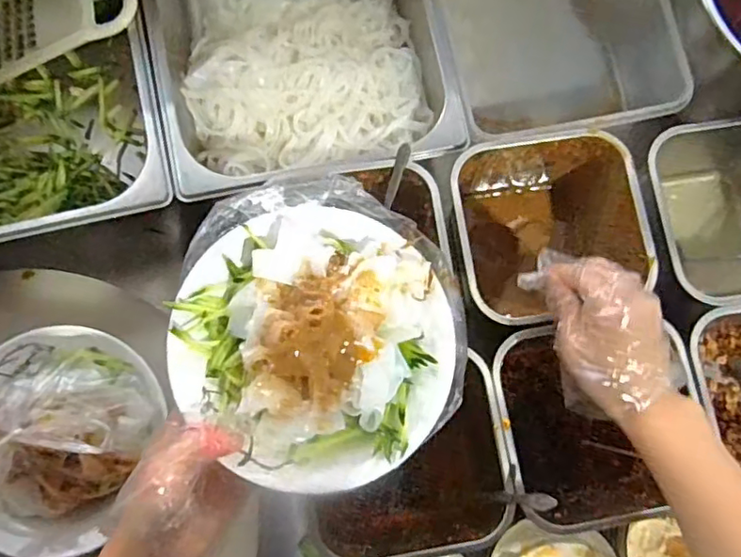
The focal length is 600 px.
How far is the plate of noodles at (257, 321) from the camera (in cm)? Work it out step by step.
Opposite edges: (310, 202), (310, 494)
Physical size ≈ 18.8 cm
Apparent size = 494 - 202 = 292 px
Distance from the camera = focal length × physical size / apparent size = 600 × 18.8 / 292 = 38.6 cm
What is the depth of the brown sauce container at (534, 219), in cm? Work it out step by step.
Opposite edges: (459, 242), (644, 207)
Physical size ≈ 17.5 cm
Apparent size = √((644 - 459)² + (242 - 207)²) = 188 px
Distance from the camera = focal length × physical size / apparent size = 600 × 17.5 / 188 = 55.9 cm
